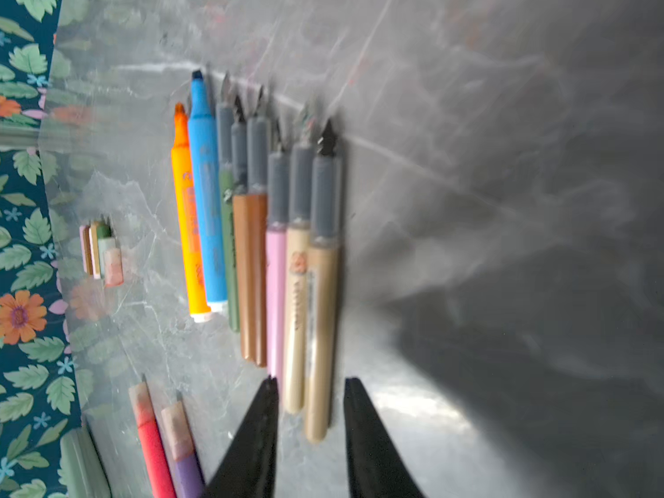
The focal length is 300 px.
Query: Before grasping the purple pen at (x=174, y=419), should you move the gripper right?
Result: No
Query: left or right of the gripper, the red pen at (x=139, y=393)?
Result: Left
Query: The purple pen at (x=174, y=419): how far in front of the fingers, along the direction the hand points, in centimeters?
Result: ~8 centimeters
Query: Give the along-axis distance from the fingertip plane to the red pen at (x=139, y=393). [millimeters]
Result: ~133 millimeters
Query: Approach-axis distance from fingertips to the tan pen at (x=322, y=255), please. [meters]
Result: ~0.03 meters
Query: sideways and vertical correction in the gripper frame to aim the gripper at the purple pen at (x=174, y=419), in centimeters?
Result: Left by 10 centimeters, down by 15 centimeters
